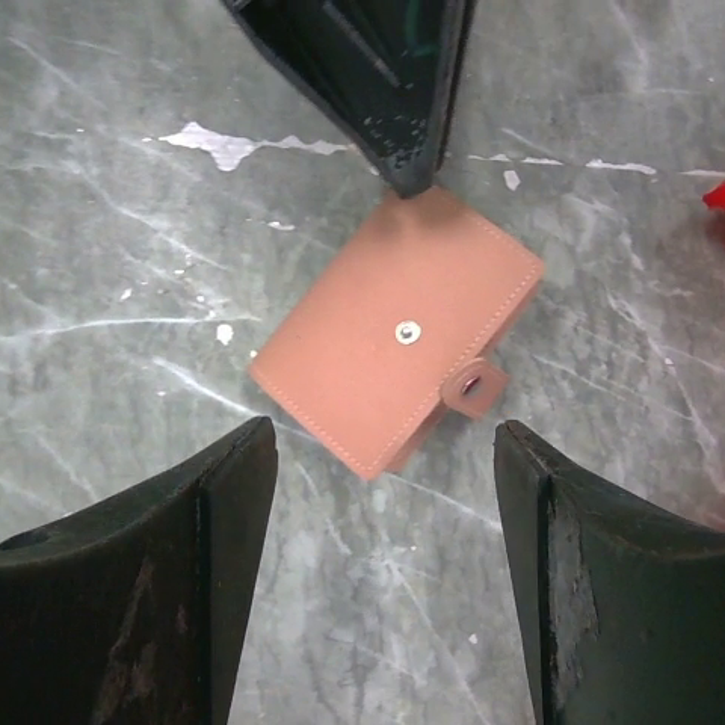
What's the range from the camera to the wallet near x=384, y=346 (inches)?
8.8 in.
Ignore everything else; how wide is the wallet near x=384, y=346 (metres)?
0.104 m.
